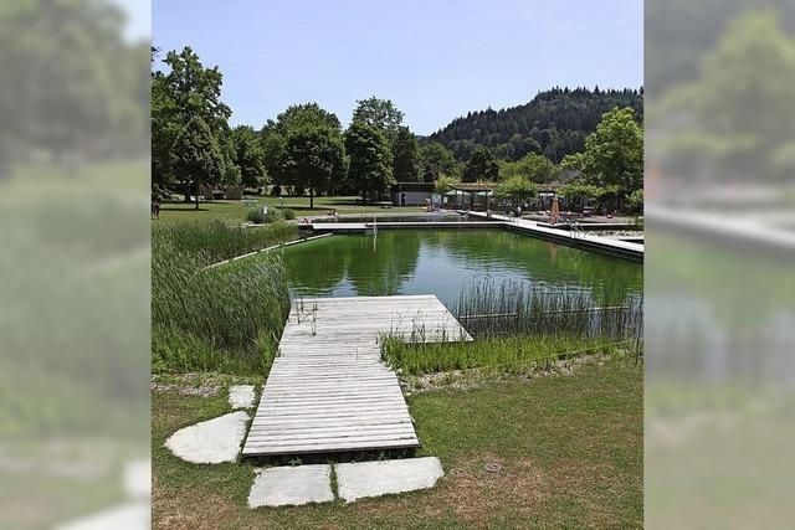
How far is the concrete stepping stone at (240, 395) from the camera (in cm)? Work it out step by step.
Opposite edges: (228, 397), (255, 397)
Physical size ≈ 21.1 cm
Size in the image = 255 − 228 = 27 px
Focal length ≈ 640 px
Distance from the camera = focal length × physical size ÷ size in the image = 640 × 21.1 ÷ 27 = 500.1 cm
